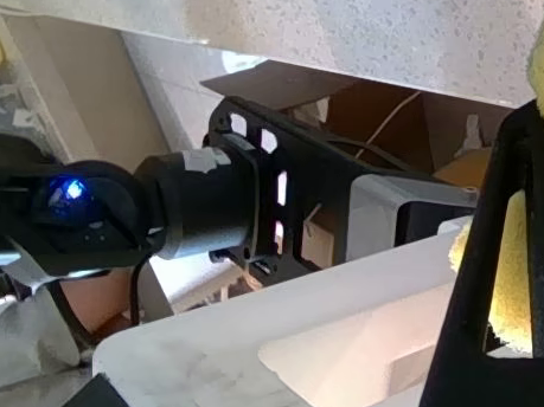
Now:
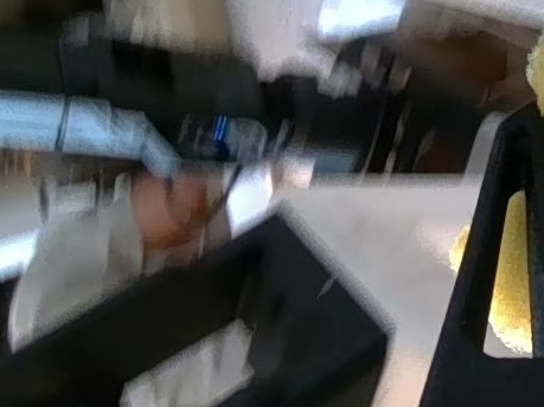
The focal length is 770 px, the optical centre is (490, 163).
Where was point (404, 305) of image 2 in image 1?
out of view
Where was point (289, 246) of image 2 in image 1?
out of view
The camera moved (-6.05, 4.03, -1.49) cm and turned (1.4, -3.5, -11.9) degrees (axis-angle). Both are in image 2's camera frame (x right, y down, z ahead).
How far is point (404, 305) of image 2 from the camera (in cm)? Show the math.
Same point in image 1: out of view, so can't triangulate
Estimated depth ≈ 27.6 cm
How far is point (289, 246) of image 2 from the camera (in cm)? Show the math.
Same point in image 1: out of view, so can't triangulate
Estimated depth ≈ 30.1 cm
